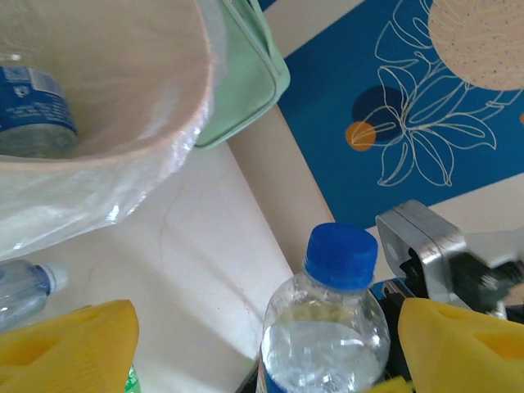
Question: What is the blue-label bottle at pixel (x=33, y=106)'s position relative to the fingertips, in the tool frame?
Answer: 160 mm to the left, 33 mm up, 152 mm forward

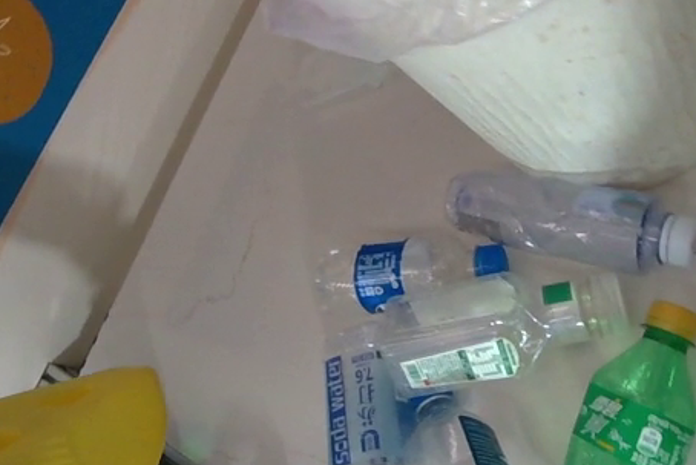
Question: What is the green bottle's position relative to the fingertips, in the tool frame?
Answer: 101 mm to the right, 188 mm down, 157 mm forward

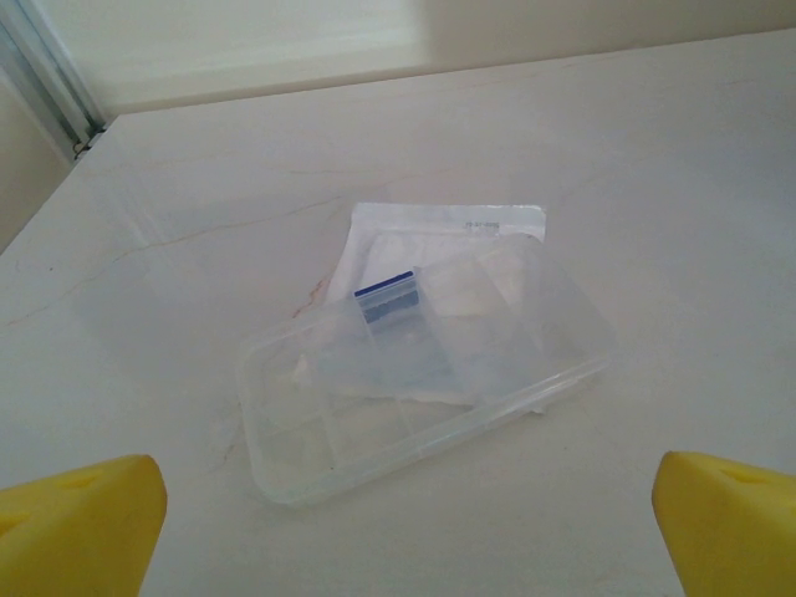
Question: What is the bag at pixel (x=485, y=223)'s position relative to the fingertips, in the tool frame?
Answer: 39 mm to the right, 2 mm up, 159 mm forward

